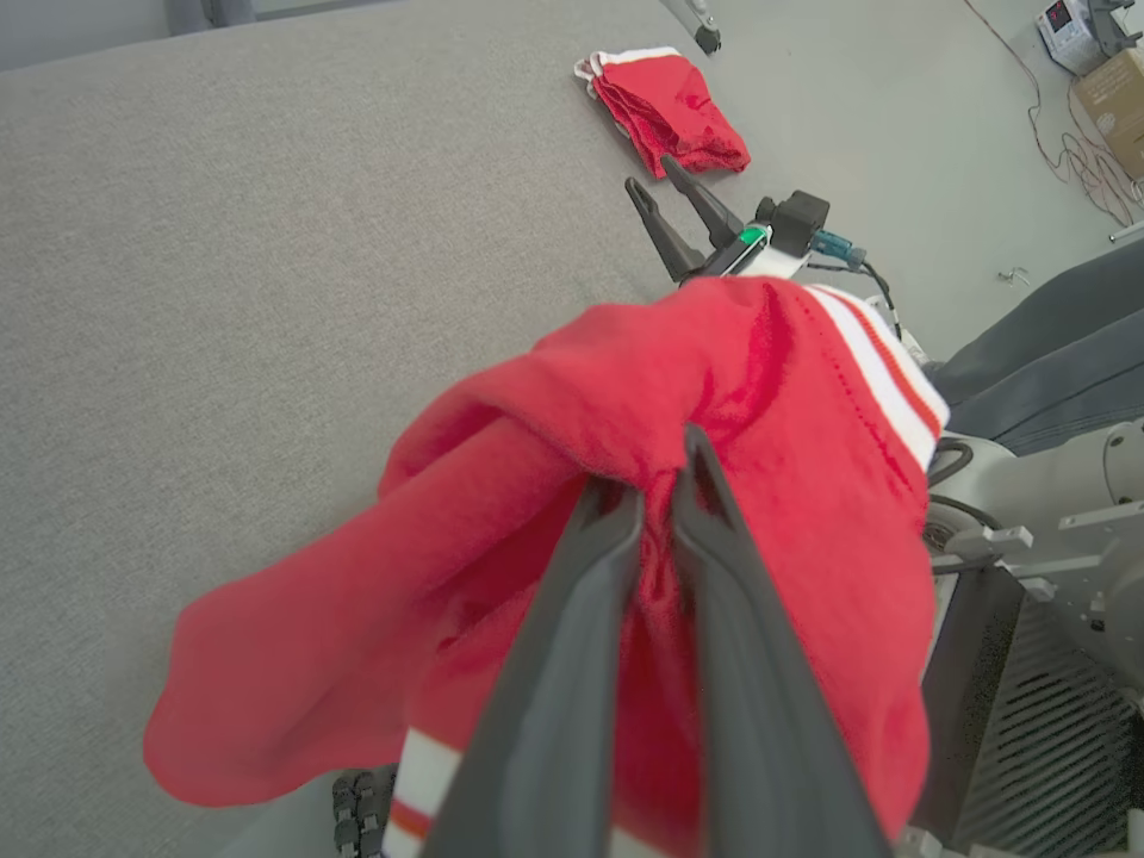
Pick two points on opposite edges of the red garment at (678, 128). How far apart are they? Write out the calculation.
True size ≈ 15.6 cm
Edges: (622, 52), (710, 170)
Apparent size = √((710 − 622)² + (170 − 52)²) = 147 px
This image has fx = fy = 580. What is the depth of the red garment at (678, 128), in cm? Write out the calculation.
Depth = focal length × true size / apparent size = 580 × 15.6 / 147 = 61.6 cm
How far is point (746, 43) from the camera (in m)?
1.435
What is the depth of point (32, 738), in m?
0.287
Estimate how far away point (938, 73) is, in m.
1.842
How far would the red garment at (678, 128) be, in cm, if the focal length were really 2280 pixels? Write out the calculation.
Depth = focal length × true size / apparent size = 2280 × 15.6 / 147 = 242.0 cm
